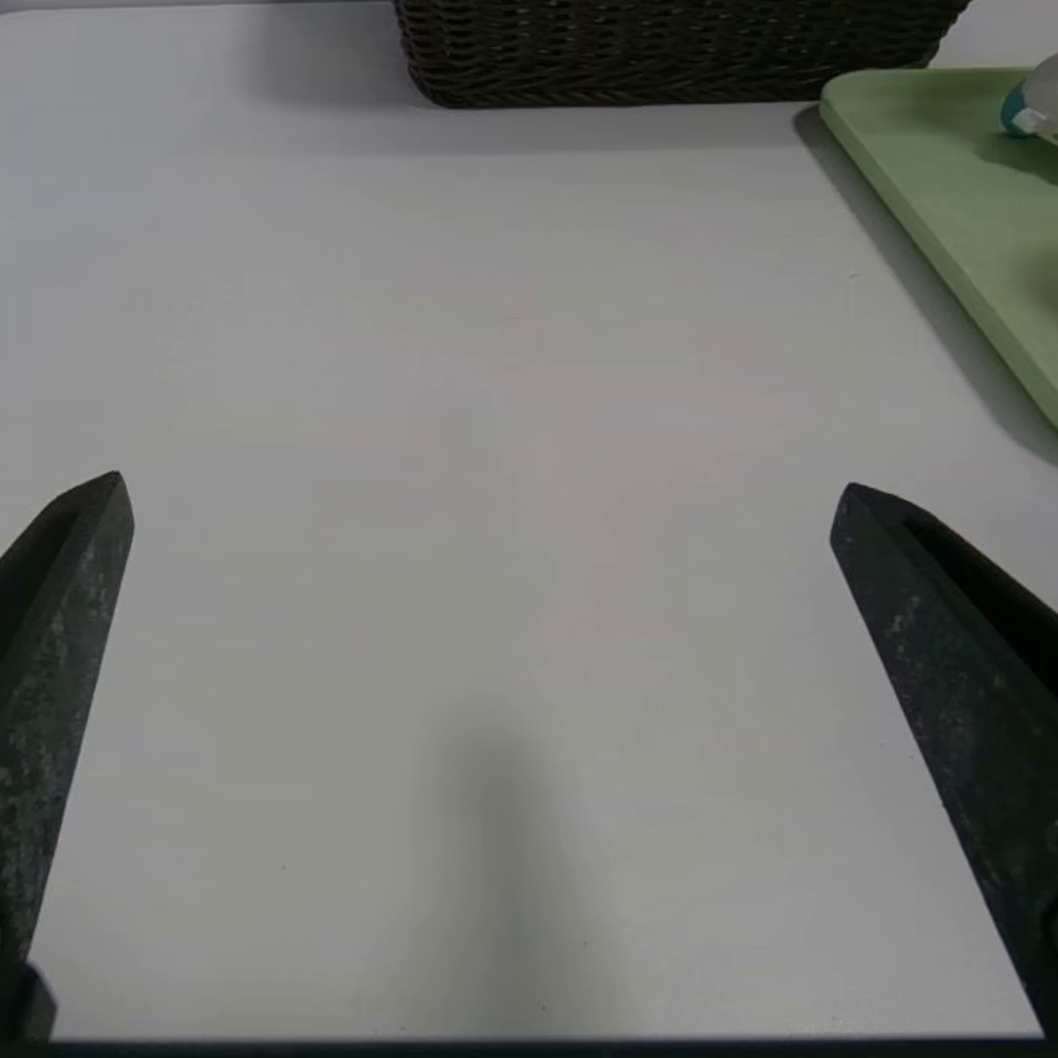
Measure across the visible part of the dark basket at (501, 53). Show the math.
Real size: about 23.5 cm
Edges: (407, 53), (933, 53)
Apparent size = 933 - 407 = 526 px
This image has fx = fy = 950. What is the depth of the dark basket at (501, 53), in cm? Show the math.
Distance = focal length * real size / apparent size = 950 * 23.5 / 526 = 42.4 cm
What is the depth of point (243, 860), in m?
0.181
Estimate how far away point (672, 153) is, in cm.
39.0
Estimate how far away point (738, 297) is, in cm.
31.3
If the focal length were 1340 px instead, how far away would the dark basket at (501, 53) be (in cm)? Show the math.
Distance = focal length * real size / apparent size = 1340 * 23.5 / 526 = 59.9 cm
